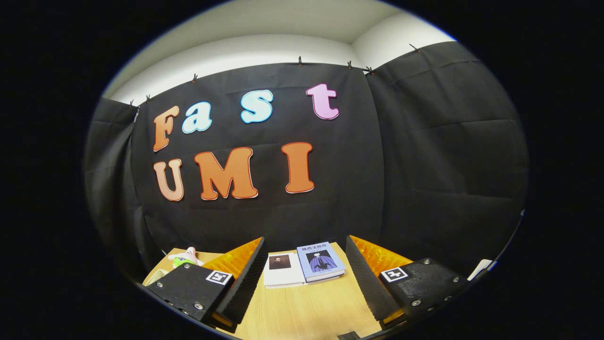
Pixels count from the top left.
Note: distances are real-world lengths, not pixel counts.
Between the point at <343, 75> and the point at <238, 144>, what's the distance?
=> Approximately 87 centimetres.
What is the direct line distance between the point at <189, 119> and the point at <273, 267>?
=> About 103 centimetres apart.
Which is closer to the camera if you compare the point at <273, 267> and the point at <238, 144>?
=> The point at <273, 267>.
